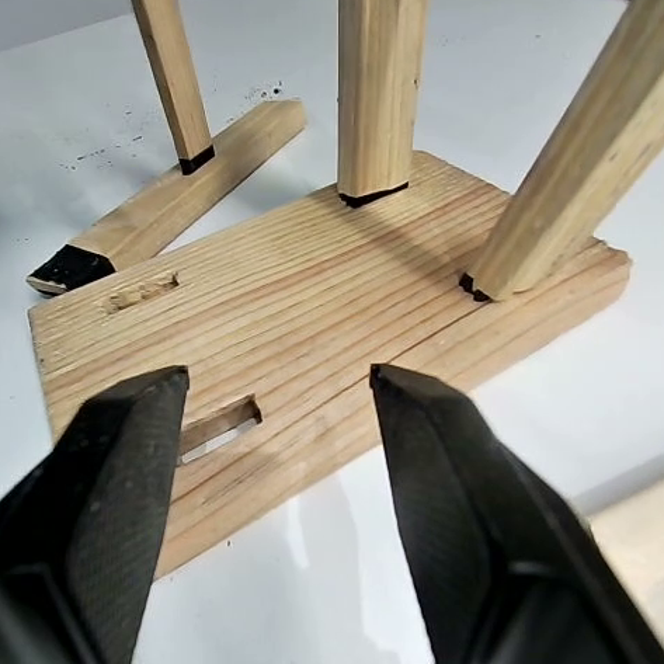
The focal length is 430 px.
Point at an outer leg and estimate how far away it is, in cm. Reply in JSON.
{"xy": [163, 21], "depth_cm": 22.4}
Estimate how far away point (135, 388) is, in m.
0.084
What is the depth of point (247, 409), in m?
0.153
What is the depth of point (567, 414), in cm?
16.3
